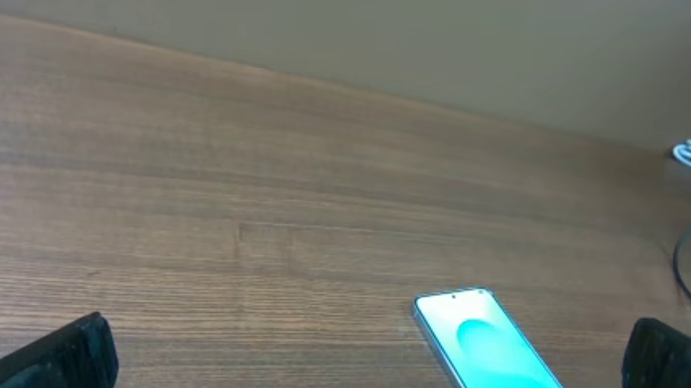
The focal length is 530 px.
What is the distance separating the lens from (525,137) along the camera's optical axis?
2.279 ft

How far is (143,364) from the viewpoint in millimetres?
279

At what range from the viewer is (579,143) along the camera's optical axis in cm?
74.4

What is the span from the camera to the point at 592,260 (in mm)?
490

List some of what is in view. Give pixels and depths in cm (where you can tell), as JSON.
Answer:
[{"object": "phone", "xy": [499, 380], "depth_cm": 32.7}, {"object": "black cable", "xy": [678, 245]}]

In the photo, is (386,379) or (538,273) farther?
(538,273)

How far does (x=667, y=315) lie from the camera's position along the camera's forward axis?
456mm

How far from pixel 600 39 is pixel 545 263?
384 mm

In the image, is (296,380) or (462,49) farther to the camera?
(462,49)

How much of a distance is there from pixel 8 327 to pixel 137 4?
14.97 inches

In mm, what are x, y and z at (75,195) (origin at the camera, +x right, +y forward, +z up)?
(-178, 359, 0)

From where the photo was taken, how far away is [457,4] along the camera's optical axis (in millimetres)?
610

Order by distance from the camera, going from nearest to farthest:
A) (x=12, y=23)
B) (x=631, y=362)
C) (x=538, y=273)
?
(x=631, y=362)
(x=538, y=273)
(x=12, y=23)

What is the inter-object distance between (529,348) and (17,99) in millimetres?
427

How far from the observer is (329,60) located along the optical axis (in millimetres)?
624

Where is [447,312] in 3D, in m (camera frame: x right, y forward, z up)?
(0.070, 0.363, -0.081)

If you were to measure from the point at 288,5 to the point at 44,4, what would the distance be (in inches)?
9.54

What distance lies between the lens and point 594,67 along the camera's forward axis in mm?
703
